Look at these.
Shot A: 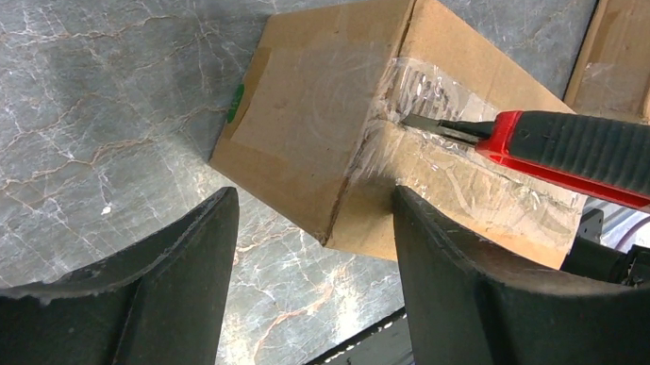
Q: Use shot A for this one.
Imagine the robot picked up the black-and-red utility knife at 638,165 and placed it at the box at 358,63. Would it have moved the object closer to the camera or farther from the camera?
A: farther
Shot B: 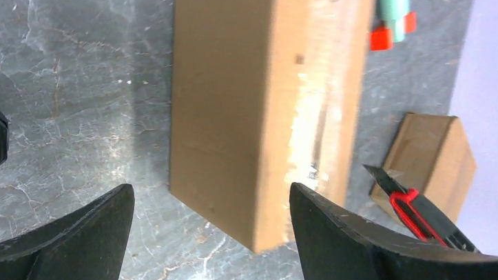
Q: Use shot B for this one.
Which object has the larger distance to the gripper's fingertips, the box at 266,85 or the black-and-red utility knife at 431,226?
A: black-and-red utility knife
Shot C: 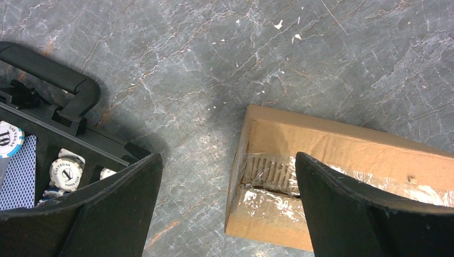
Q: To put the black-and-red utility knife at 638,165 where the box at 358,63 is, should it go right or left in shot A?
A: left
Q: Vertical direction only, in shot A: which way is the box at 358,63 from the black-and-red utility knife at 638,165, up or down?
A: up
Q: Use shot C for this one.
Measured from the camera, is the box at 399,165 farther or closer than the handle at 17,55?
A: closer
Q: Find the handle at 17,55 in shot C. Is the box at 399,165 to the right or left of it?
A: right
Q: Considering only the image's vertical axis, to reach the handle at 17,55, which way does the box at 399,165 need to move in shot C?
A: up
